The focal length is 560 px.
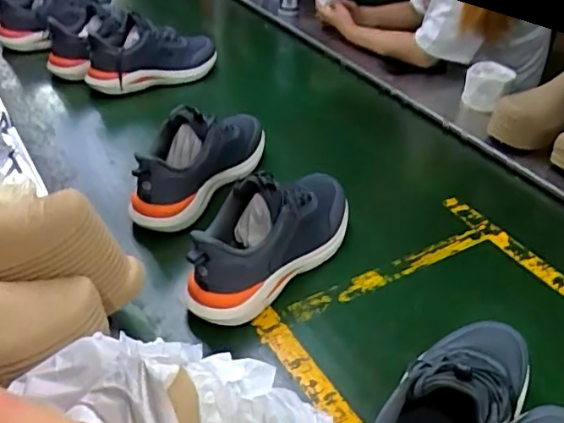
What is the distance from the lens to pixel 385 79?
4.495ft

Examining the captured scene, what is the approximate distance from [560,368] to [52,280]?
2.023 ft

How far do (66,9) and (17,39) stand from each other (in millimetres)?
192

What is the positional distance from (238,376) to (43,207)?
0.339m

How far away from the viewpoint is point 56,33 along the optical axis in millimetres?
1345

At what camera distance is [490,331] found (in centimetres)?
66.0

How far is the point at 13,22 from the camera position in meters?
1.516

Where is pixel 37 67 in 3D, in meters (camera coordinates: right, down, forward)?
(-0.601, -0.355, 1.429)

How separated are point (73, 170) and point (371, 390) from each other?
668mm

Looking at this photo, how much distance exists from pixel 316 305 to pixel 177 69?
29.32 inches

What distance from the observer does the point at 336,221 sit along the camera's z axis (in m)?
0.853

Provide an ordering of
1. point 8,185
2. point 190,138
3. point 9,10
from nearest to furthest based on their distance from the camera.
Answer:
point 8,185 < point 190,138 < point 9,10

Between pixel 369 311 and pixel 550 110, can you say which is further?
pixel 550 110

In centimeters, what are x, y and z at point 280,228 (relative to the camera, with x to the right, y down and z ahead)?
(-0.2, 2.3, 76.1)

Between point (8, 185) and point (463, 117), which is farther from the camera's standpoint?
point (463, 117)

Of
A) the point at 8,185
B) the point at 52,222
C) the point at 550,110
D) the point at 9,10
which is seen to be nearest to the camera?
the point at 52,222

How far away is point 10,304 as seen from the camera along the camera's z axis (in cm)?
59.7

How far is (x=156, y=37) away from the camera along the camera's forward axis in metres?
1.317

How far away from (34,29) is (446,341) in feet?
4.290

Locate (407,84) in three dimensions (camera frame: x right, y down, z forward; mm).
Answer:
(308, -313, 1369)

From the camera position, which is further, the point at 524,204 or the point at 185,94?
the point at 185,94

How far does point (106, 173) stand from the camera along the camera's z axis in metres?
1.039

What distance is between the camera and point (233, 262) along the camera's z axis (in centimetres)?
69.9
